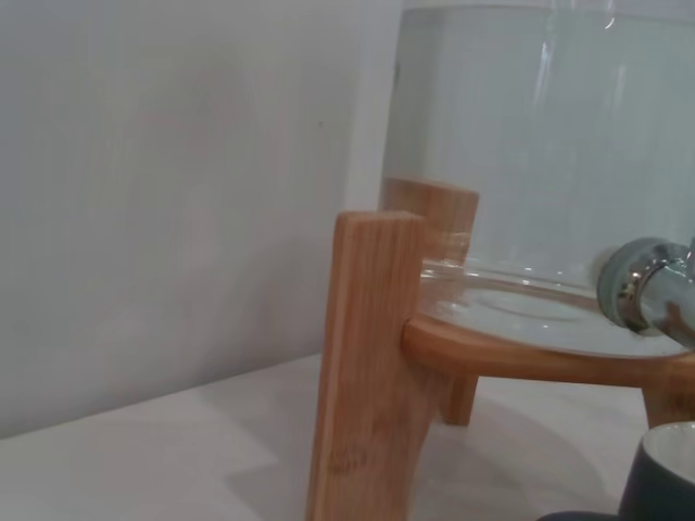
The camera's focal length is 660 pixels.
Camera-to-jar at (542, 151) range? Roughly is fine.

Its depth is about 240 millimeters.

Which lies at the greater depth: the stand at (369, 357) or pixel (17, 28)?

It would be pixel (17, 28).

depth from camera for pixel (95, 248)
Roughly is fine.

That's 357 millimeters.

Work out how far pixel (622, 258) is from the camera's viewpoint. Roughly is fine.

It's about 233 millimeters away.

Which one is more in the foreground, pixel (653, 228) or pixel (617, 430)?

Pixel (653, 228) sits closer.

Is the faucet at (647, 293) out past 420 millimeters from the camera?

No.

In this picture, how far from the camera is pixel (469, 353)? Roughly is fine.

About 240 millimeters from the camera.

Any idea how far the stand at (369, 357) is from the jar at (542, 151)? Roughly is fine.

About 99 millimeters apart.

